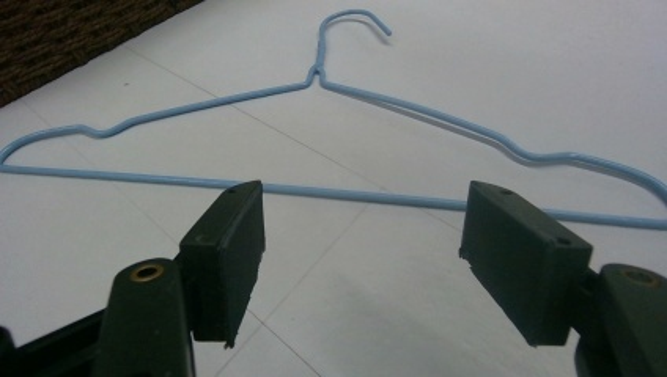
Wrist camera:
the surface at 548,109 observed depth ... 218 millimeters
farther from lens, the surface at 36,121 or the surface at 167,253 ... the surface at 36,121
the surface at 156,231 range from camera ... 185 millimeters
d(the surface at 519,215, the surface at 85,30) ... 353 millimeters
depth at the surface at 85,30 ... 285 millimeters
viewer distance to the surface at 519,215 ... 78 millimeters
